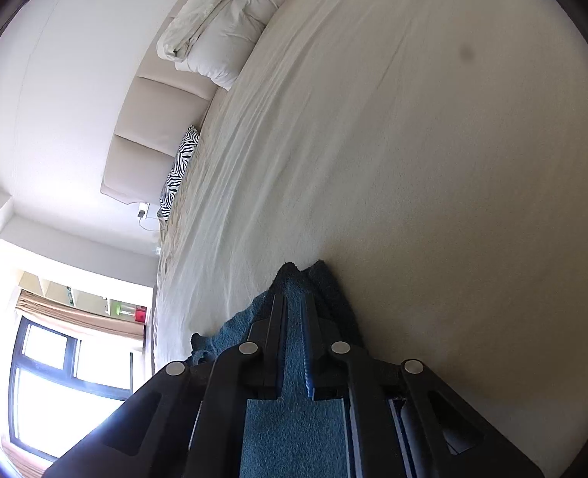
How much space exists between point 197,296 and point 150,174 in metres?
1.63

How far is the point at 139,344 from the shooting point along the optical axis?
2.13 metres

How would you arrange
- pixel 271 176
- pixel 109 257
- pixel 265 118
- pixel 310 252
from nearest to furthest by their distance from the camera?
pixel 310 252, pixel 271 176, pixel 265 118, pixel 109 257

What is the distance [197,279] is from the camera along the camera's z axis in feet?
1.22

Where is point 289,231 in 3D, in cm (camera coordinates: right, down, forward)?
(-0.3, -0.5, 17.9)

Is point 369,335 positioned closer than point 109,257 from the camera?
Yes

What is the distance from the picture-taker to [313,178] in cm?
17.1

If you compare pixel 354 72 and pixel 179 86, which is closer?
pixel 354 72

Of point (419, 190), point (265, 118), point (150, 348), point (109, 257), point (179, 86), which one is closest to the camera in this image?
point (419, 190)

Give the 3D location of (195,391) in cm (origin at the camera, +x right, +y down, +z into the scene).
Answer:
(-3.3, 5.1, 6.4)

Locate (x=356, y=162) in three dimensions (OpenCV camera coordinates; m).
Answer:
(0.038, -0.047, 0.137)

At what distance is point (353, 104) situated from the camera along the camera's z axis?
150 mm

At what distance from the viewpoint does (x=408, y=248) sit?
97 mm

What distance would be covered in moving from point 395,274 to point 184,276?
0.48m

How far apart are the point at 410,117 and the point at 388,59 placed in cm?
6.5

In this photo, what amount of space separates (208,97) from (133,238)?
155.9 cm

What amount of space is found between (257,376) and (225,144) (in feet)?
1.59

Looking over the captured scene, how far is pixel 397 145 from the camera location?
11.3 cm

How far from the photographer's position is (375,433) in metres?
0.04

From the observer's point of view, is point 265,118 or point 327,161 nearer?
point 327,161

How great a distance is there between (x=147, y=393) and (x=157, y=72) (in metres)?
1.79

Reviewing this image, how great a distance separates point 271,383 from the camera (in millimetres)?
65

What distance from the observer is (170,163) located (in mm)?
1541
